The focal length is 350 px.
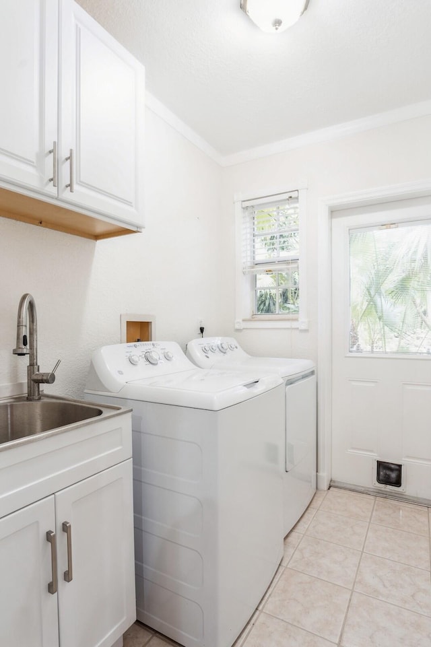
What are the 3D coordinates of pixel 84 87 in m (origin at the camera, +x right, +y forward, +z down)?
(-0.47, 1.27, -0.85)

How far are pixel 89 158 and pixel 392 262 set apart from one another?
6.77 feet

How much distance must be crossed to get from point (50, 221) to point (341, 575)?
6.79 feet

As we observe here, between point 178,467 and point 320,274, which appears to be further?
point 320,274

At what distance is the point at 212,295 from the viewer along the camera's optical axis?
2.82 m

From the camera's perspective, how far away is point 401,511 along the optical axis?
223cm

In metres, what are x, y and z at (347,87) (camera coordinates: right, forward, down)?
(0.77, 2.06, -1.38)

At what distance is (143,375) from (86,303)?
1.50 ft

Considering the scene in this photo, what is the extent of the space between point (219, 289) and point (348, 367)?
3.83 ft

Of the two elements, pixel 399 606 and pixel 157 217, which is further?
pixel 157 217

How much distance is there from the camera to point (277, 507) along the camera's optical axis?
166 cm

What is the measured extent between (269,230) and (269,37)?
1.31 metres

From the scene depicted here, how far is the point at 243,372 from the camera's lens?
1.90 m

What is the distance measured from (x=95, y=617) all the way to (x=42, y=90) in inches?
65.1

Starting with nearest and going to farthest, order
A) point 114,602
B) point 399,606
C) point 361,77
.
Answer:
1. point 114,602
2. point 399,606
3. point 361,77

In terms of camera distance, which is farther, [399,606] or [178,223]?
[178,223]

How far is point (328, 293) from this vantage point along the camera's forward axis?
2.58 metres

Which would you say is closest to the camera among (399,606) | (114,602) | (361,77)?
(114,602)

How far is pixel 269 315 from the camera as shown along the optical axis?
2834mm

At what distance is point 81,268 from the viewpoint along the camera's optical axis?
1711mm

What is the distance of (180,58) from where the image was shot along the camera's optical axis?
1.82 m

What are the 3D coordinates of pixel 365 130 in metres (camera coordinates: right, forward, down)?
(1.02, 2.40, -1.31)

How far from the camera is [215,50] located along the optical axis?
5.81 ft
